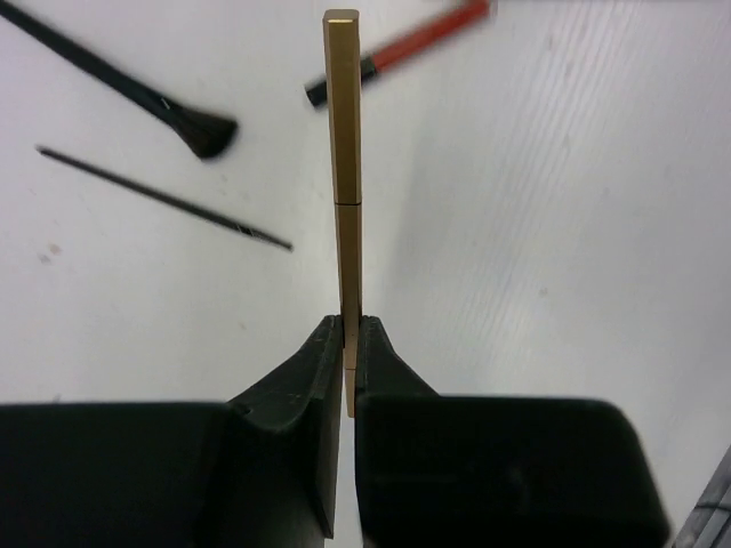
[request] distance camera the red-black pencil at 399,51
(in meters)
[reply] ~0.246 meters
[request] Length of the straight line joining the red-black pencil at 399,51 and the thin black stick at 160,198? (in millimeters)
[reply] ~170 millimeters
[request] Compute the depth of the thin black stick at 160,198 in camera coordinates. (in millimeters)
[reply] ~280 millimeters
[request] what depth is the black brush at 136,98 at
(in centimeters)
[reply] ~26.3 centimeters
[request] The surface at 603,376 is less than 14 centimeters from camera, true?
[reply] no
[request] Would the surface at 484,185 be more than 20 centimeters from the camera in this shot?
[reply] yes
